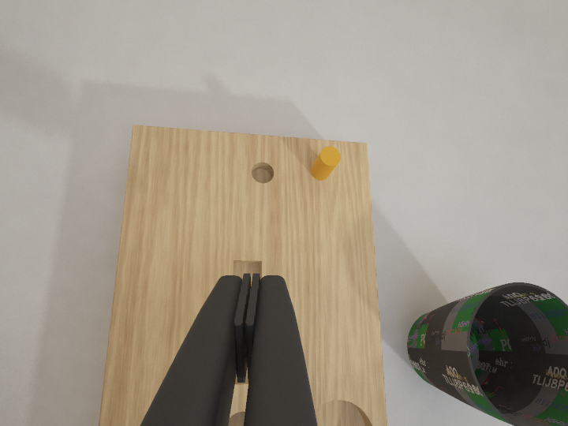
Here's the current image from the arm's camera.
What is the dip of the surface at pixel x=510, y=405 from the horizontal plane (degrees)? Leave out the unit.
83
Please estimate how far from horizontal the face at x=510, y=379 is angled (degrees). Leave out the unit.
82
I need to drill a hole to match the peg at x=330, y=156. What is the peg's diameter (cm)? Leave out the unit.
1
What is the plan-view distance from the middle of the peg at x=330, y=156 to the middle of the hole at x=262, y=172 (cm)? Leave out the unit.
3
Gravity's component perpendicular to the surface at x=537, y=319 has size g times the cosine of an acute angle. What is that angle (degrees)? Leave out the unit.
84
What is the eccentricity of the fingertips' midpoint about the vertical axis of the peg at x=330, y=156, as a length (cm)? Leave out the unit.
7
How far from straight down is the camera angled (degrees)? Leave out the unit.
20
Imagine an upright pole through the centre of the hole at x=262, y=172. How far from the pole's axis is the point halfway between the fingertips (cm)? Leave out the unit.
6
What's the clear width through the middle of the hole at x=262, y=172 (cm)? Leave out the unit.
1
